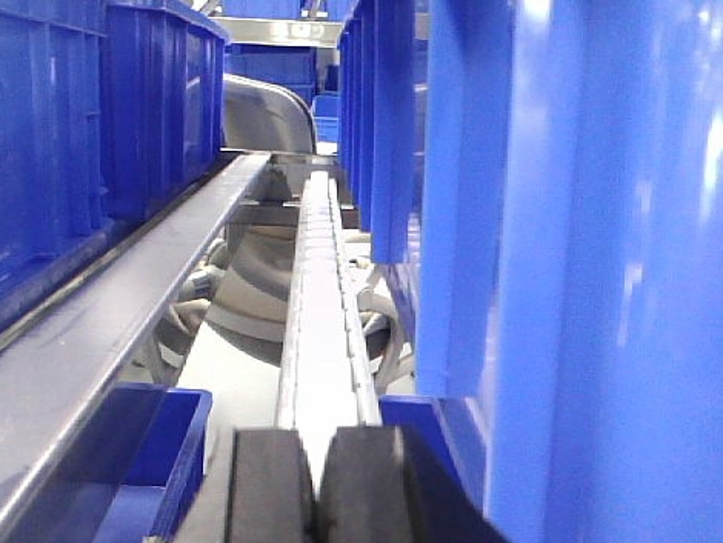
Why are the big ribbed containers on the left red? They're blue, not red.
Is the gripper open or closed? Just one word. Closed
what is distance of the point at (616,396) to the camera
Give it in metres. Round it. About 0.18 meters.
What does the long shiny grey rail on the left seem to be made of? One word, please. Metal
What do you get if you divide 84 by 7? 12
